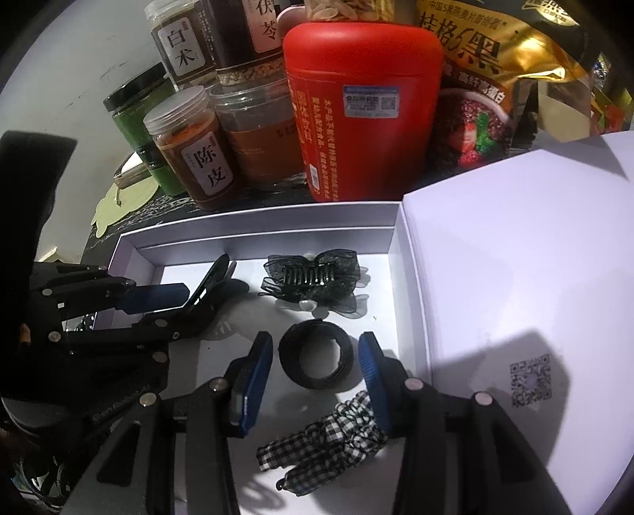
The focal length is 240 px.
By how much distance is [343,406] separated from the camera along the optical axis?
0.123m

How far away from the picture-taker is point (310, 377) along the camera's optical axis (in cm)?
14.5

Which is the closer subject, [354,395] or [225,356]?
[354,395]

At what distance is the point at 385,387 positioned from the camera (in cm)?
7.7

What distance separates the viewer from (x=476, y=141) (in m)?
0.118

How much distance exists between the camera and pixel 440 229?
0.378 ft

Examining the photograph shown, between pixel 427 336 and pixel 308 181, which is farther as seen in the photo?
pixel 308 181

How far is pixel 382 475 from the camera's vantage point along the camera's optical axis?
114mm

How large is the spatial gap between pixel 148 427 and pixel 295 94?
0.179m

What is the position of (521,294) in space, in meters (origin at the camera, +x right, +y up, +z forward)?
(0.089, -0.010, 0.077)

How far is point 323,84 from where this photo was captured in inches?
4.04

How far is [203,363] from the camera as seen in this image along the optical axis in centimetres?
16.2

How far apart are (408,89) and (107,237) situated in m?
0.381

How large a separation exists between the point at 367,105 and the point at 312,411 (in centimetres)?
18.7

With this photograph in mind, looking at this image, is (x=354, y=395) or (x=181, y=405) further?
(x=354, y=395)

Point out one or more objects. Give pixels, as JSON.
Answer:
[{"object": "black ring-shaped hair band", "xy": [317, 361]}]

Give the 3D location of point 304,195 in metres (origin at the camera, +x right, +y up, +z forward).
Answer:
(-0.011, 0.073, 0.226)

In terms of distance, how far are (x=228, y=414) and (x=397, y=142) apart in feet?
0.528
